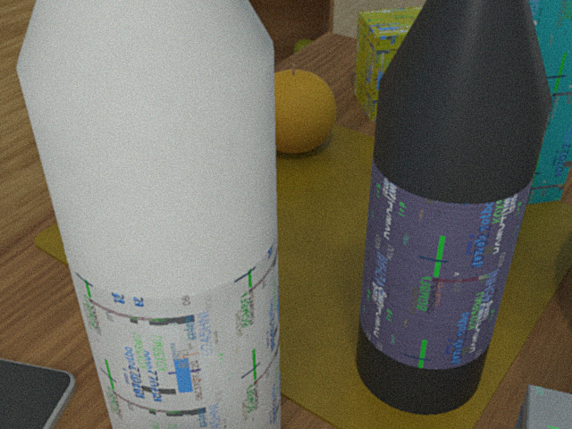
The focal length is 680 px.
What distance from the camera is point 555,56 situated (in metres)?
0.468

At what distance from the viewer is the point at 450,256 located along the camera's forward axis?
31.6 cm

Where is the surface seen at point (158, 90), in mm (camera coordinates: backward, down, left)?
(-202, -37, 38)

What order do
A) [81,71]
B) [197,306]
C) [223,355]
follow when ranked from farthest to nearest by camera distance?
1. [223,355]
2. [197,306]
3. [81,71]

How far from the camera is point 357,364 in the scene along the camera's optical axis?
0.414 metres

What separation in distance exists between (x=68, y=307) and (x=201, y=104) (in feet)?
0.982

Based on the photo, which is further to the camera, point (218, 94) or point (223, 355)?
point (223, 355)

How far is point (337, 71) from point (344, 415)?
454mm

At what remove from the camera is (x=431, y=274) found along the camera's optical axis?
1.065 feet

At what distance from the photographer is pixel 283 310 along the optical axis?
45.5cm

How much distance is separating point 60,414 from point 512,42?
1.019ft

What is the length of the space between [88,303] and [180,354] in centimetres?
4.2

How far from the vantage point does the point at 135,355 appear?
10.64 inches

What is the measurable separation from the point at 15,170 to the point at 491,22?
711 mm

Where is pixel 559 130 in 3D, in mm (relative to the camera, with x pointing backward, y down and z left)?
(-508, -63, -204)

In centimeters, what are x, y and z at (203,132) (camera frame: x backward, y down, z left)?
(-21.3, -2.6, 2.6)

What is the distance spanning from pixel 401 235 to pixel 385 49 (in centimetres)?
33.9

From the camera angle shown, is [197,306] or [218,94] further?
[197,306]

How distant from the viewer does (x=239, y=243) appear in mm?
249

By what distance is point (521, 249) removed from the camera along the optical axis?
50.4 centimetres

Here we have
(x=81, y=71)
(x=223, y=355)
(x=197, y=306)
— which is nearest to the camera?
(x=81, y=71)

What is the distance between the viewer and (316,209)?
545mm

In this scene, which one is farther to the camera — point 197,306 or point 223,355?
point 223,355
